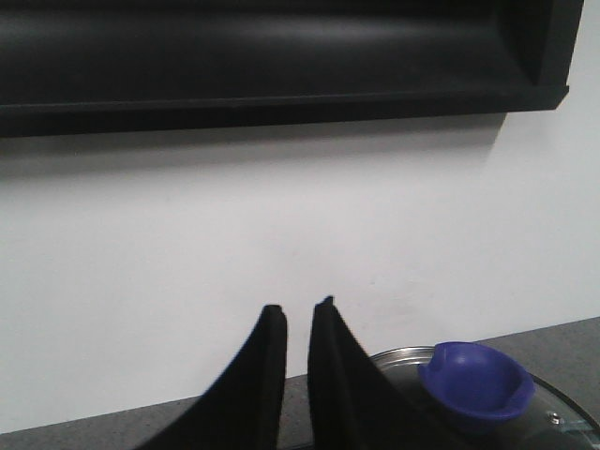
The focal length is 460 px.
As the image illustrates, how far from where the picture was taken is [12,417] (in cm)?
45.9

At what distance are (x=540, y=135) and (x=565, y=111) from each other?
39 mm

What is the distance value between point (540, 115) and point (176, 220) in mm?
408

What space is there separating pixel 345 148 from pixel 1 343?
0.372 metres

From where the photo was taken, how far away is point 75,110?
320 mm

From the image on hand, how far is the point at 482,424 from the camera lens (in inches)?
9.04

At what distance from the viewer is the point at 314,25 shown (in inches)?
15.49

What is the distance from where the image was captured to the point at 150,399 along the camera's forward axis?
0.497 meters

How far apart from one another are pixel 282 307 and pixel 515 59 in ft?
1.112

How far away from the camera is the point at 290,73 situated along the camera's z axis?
0.374 m

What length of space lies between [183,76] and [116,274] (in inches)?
8.00

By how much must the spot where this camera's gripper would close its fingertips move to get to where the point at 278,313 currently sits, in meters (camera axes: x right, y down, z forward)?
(-0.004, -0.009, -0.012)

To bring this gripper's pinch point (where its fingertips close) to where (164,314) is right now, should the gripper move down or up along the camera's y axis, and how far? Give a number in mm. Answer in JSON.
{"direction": "down", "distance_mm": 76}

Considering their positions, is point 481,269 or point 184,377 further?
point 481,269

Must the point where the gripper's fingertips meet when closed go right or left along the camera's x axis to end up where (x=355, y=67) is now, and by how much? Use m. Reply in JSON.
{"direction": "right", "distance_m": 0.047}

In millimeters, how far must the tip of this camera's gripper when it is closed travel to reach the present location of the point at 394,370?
226

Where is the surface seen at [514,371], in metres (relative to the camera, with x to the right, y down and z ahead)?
(0.117, 0.091, 0.256)

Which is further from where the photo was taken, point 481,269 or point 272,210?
point 481,269

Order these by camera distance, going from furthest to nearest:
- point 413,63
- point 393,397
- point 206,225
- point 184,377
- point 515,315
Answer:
point 515,315 > point 184,377 > point 206,225 > point 413,63 > point 393,397

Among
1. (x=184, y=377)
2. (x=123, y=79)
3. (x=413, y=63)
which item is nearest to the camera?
(x=123, y=79)

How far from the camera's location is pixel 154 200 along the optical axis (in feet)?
1.399

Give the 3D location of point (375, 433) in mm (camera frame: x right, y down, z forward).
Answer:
(10, 31, 63)

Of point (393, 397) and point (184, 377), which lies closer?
point (393, 397)

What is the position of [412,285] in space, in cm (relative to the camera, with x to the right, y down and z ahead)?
(13.2, 9.3, 54.6)

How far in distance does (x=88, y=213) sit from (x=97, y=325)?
4.58 inches

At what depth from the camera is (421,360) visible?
328mm

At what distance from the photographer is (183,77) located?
350 mm
